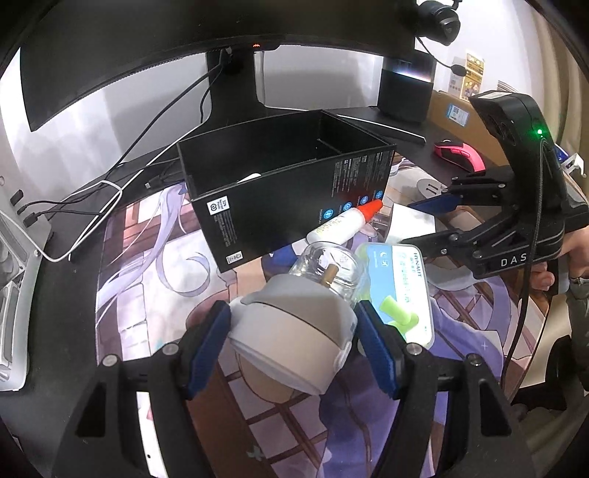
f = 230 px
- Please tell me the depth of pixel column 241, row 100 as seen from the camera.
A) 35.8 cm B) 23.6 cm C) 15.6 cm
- A) 35.8 cm
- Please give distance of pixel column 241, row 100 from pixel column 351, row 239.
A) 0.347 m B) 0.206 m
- A) 0.347 m
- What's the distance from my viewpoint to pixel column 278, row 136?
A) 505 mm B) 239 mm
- B) 239 mm
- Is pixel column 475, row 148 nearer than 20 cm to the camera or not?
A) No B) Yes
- A) No
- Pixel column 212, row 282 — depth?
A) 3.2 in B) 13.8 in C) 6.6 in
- C) 6.6 in
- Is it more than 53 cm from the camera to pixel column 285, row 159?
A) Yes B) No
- B) No
